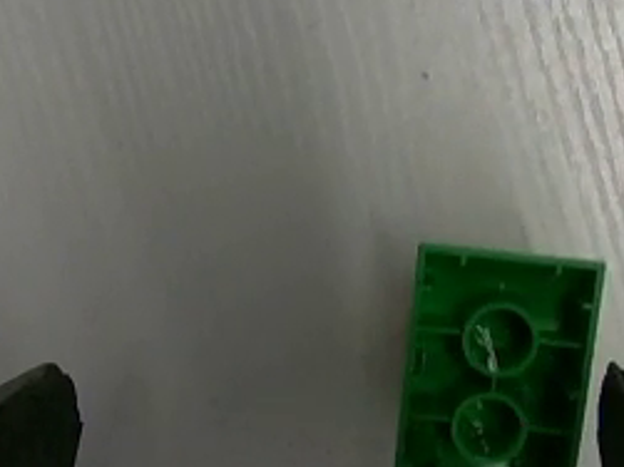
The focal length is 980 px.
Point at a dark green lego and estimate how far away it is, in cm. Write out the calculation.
Pixel: (495, 381)
Endpoints: (405, 372), (587, 394)
Size in pixels = √((587 − 405)² + (394 − 372)²) = 183 px
Actual size ≈ 3.2 cm
Depth = focal length × actual size / size in pixels = 980 × 3.2 / 183 = 17.1 cm
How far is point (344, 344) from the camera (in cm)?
21.1
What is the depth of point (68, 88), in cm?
20.5
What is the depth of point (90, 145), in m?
0.207
